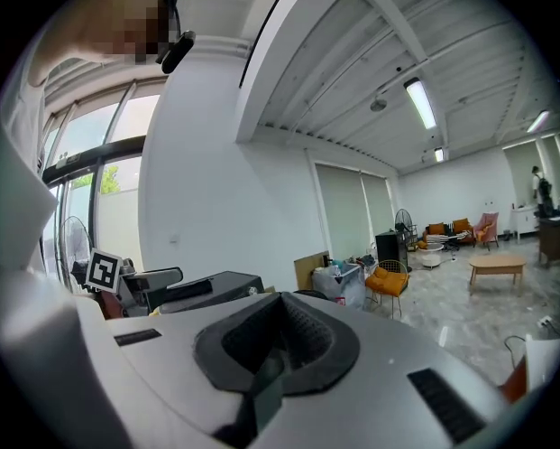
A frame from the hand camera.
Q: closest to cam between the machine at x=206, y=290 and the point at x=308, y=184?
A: The machine at x=206, y=290
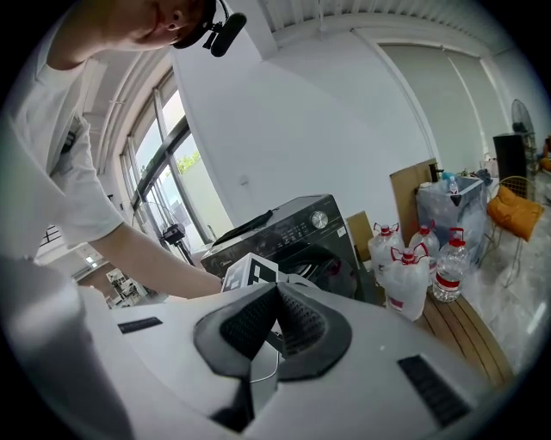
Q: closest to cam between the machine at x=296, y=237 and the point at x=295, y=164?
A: The machine at x=296, y=237
